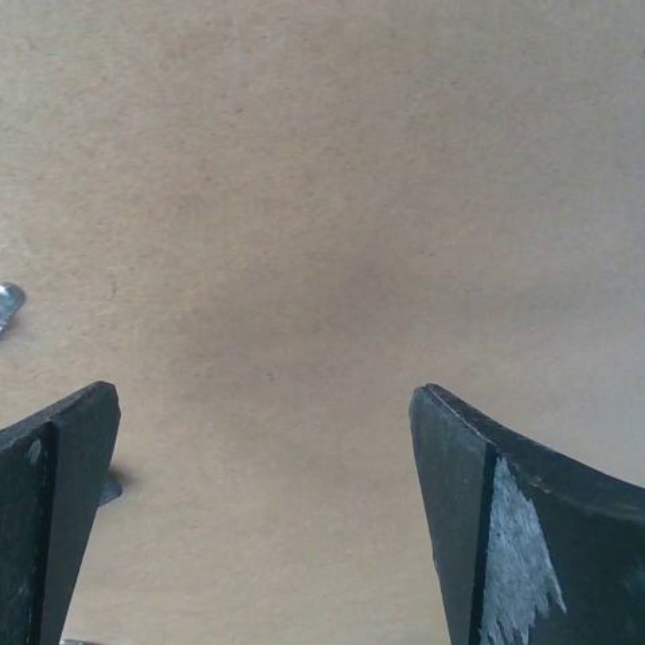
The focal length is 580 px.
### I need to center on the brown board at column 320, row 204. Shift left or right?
right

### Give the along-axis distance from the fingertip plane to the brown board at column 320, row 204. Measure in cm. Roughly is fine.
4

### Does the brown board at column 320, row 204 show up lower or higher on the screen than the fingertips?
higher

